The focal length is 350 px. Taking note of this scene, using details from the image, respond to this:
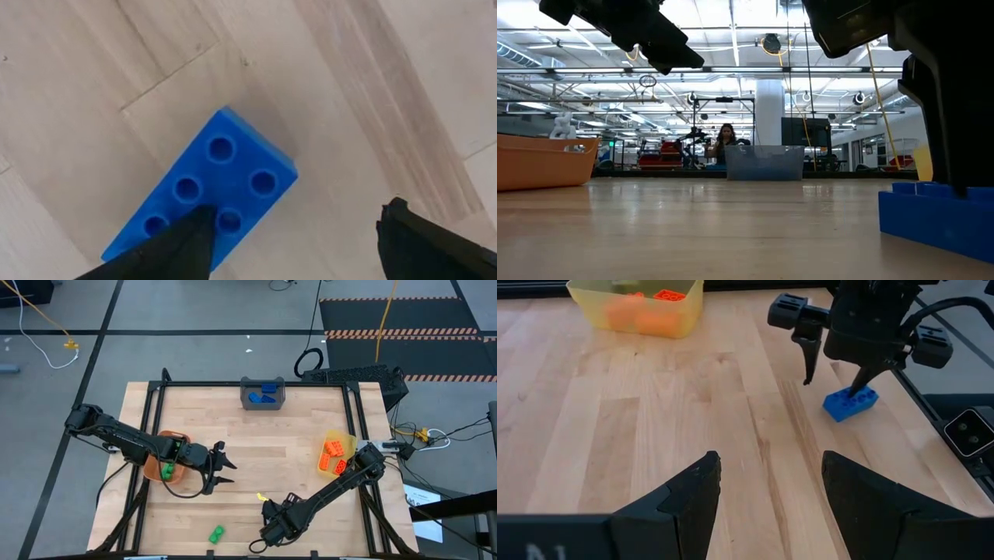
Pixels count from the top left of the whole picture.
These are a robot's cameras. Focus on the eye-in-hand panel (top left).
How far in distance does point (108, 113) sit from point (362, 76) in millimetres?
86

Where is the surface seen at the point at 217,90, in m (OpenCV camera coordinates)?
(-0.010, -0.016, 0.117)

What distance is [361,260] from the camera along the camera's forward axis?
0.126m

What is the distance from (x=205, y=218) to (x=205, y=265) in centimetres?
1.3

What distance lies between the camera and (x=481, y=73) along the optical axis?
0.373ft

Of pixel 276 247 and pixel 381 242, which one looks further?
pixel 276 247

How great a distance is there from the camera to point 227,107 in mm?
117

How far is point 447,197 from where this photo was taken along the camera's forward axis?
0.397 ft

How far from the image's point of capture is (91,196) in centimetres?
12.5

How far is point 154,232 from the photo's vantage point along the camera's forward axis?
0.109m

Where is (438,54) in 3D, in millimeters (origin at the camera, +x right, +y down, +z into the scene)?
(63, -28, 113)

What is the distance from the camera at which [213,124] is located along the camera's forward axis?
0.102 m

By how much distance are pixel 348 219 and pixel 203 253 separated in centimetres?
5.8

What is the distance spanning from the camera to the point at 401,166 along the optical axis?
0.120 metres

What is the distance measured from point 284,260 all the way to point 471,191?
72mm

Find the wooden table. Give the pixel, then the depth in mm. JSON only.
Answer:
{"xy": [428, 60], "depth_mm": 114}

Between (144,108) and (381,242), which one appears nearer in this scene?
(381,242)
